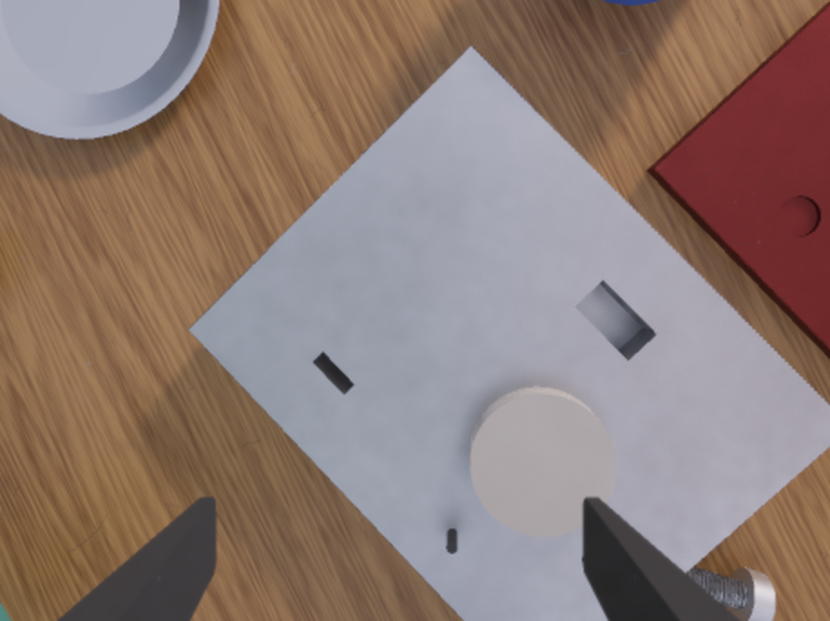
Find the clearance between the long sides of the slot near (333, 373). 0.6 centimeters.
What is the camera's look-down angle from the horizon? 83°.
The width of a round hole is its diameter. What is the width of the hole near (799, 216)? 1.7 centimeters.
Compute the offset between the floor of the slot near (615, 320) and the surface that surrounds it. 2.0 centimeters.
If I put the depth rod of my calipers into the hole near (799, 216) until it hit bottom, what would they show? 0.3 centimeters.
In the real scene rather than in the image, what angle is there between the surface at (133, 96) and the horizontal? 25°.
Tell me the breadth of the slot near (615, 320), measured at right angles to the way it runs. 1.5 centimeters.
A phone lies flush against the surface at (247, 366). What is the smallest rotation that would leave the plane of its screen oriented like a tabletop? 0°.
